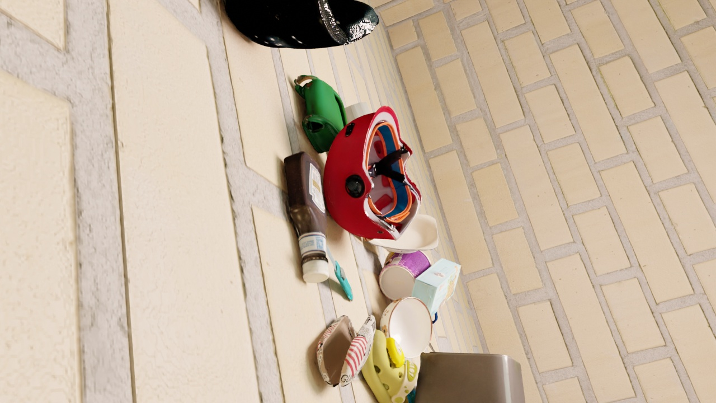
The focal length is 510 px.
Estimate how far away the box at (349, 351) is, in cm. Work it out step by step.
Edges: (344, 315), (344, 386)
Actual span across the line of sight ≈ 9.8 cm
Span in pixels = 386 − 315 = 71 px
Depth = focal length × actual span ÷ span in pixels = 510 × 9.8 ÷ 71 = 70.4 cm
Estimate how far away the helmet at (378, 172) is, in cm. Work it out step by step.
Edges: (381, 106), (380, 239)
Actual span across the line of sight ≈ 24.0 cm
Span in pixels = √((381 − 380)² + (239 − 106)²) = 133 px
Depth = focal length × actual span ÷ span in pixels = 510 × 24.0 ÷ 133 = 92.0 cm
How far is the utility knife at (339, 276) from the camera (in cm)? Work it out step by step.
Edges: (327, 246), (352, 301)
Actual span across the line of sight ≈ 9.1 cm
Span in pixels = √((352 − 327)² + (301 − 246)²) = 60 px
Depth = focal length × actual span ÷ span in pixels = 510 × 9.1 ÷ 60 = 77.3 cm
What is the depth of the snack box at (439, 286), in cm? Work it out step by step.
Edges: (460, 265), (429, 313)
Actual span across the line of sight ≈ 12.1 cm
Span in pixels = √((460 − 429)² + (313 − 265)²) = 57 px
Depth = focal length × actual span ÷ span in pixels = 510 × 12.1 ÷ 57 = 108.3 cm
